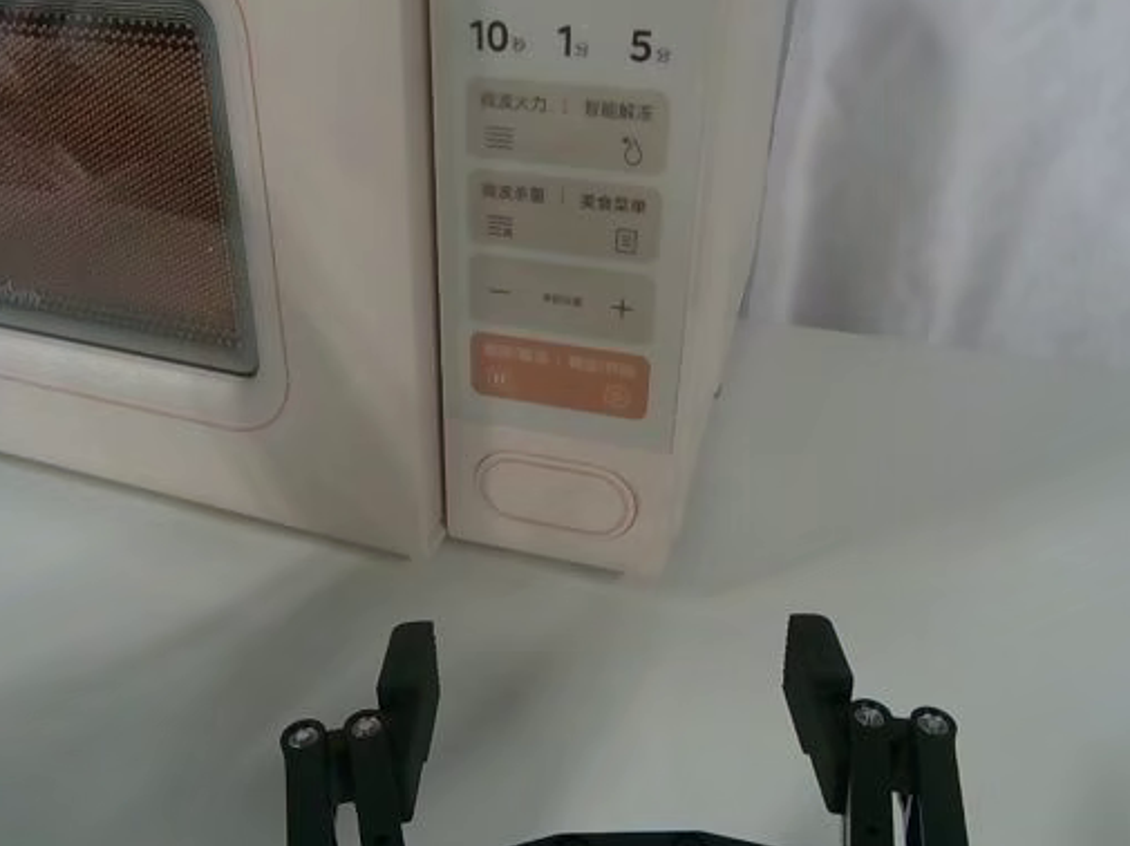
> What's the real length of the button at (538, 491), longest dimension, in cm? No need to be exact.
6cm
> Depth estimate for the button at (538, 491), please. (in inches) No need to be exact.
12in
